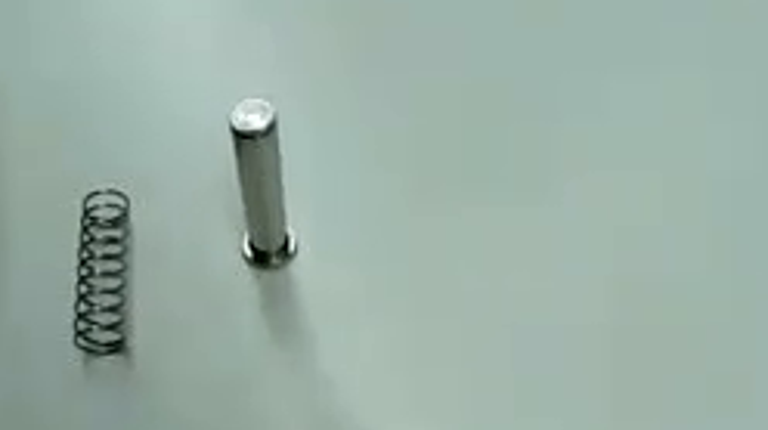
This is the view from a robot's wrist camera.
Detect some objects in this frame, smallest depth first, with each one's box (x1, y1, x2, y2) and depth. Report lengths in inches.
1. metal cylinder: [229, 99, 297, 269]; 7.4 in
2. metal spring: [74, 189, 130, 356]; 7.7 in

